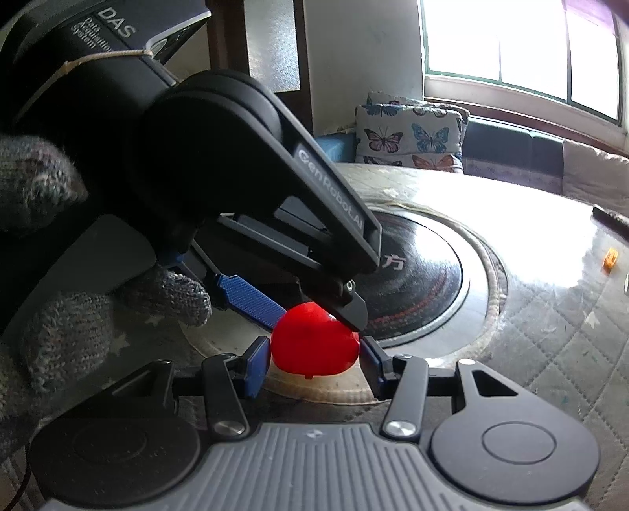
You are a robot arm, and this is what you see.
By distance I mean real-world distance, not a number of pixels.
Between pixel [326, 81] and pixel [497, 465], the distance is 2.143 m.
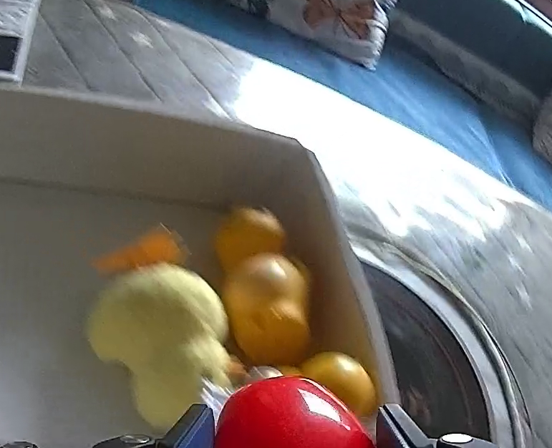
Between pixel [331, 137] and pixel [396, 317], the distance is 0.198 m.
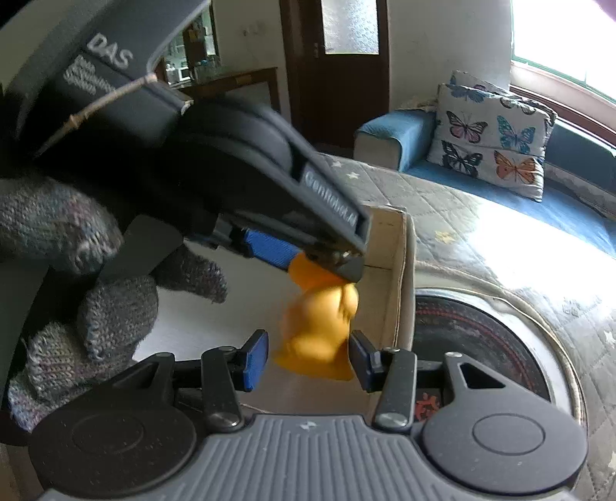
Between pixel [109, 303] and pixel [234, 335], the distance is 0.159 m.
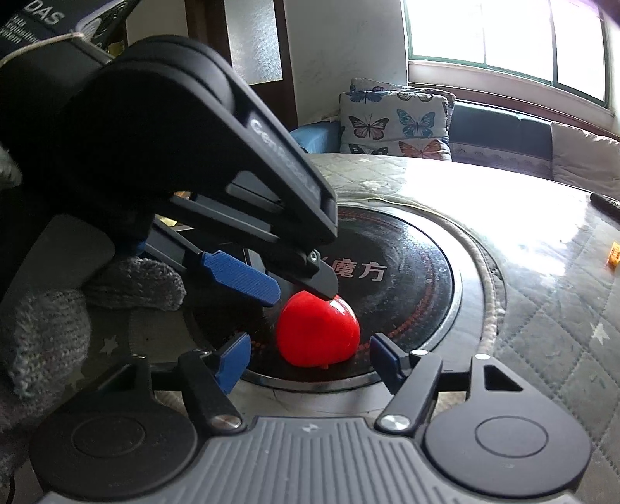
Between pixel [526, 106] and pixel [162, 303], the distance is 2.371 m.
